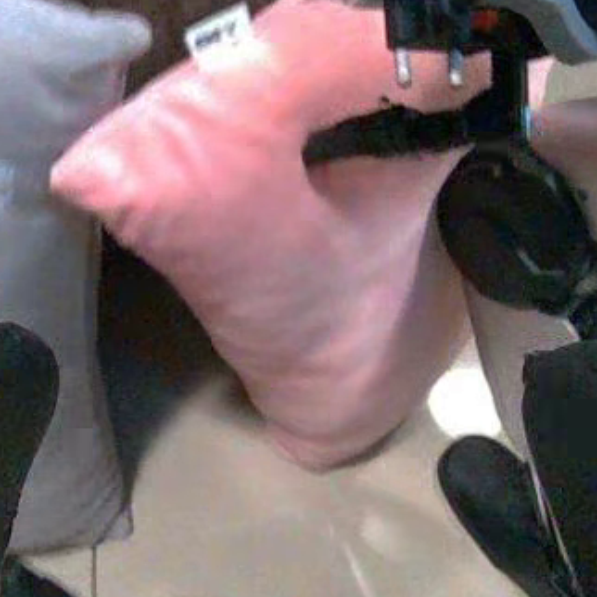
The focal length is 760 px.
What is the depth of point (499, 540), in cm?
63.5
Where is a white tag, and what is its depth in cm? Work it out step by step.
Pixel: (221, 32)
Edge pixels: (188, 49), (250, 20)
Size in the image = √((250 - 188)² + (49 - 20)²) = 68 px
True size ≈ 3.0 cm
Distance from the camera = focal length · true size / size in the image = 760 · 3.0 / 68 = 33.5 cm
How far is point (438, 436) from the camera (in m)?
0.699
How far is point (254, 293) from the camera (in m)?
0.414
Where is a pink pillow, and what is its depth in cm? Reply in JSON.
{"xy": [316, 277], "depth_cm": 40.5}
